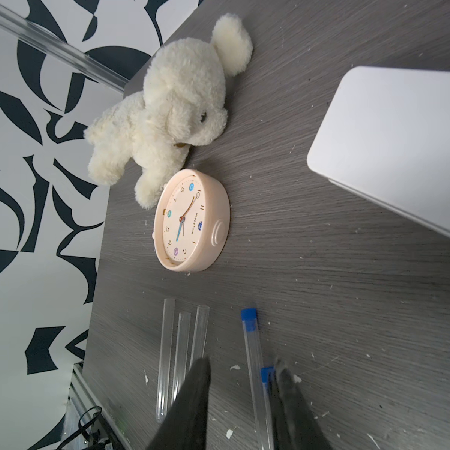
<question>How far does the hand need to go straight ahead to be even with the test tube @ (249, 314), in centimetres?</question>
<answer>Looks like 12.3 cm.</answer>
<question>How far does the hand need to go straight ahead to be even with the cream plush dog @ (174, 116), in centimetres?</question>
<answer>Looks like 23.3 cm.</answer>
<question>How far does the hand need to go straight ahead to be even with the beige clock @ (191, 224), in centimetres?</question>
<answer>Looks like 21.1 cm.</answer>
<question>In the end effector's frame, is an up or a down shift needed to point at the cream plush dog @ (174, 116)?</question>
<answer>You'd move up.</answer>
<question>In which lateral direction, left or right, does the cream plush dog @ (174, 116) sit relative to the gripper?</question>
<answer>Left.</answer>
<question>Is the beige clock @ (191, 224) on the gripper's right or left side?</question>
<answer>I'd say left.</answer>
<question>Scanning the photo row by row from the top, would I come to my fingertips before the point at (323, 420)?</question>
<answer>Yes.</answer>
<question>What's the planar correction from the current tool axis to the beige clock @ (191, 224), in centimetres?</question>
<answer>It's 7.1 cm left and 4.5 cm down.</answer>
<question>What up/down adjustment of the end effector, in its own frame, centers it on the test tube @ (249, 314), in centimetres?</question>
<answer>It's 9.5 cm down in the gripper's frame.</answer>
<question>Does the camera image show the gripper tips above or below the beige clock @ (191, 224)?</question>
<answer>In the camera image, the gripper tips are below the beige clock @ (191, 224).</answer>
